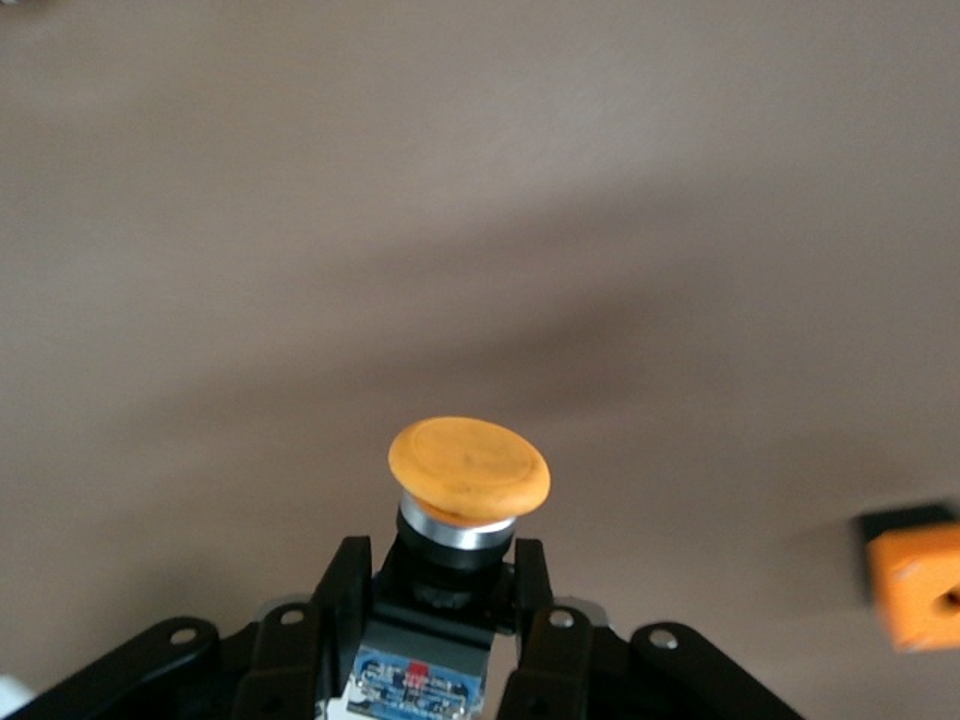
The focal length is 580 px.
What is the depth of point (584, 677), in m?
0.100
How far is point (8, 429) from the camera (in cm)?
54.4
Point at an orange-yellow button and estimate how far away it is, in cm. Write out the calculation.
Pixel: (471, 471)
Endpoints: (392, 471), (548, 471)
Size in pixels = 548 - 392 = 156 px
Real size ≈ 3.6 cm
Distance from the camera = focal length · real size / size in pixels = 580 · 3.6 / 156 = 13.4 cm
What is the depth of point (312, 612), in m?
0.119
